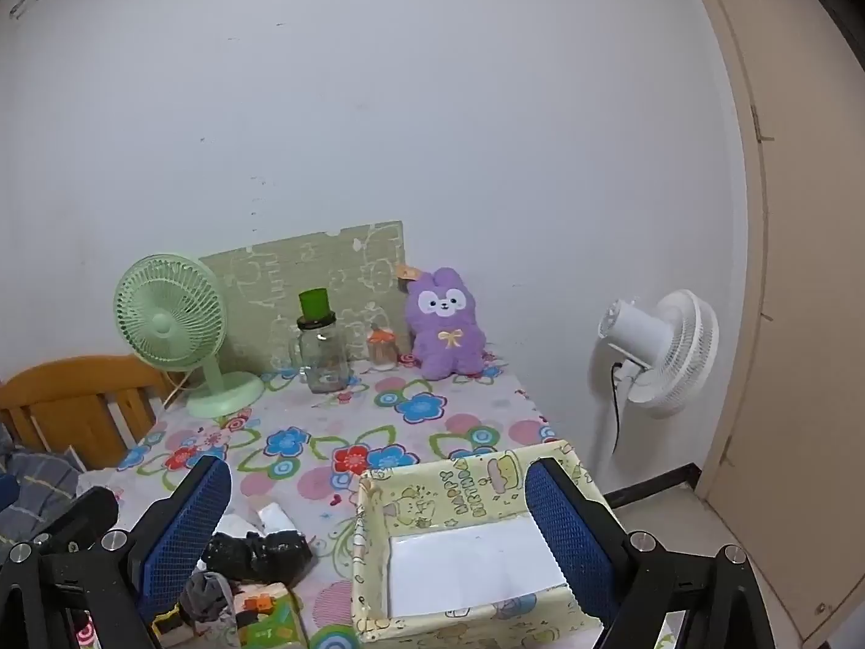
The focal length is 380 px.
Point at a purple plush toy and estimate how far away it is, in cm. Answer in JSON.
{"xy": [449, 340], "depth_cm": 66.3}
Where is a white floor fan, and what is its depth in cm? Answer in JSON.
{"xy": [667, 348], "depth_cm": 60.4}
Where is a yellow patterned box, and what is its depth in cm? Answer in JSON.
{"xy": [418, 501], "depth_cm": 32.6}
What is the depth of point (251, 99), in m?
0.612
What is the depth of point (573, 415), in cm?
89.2
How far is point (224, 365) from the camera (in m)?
0.827
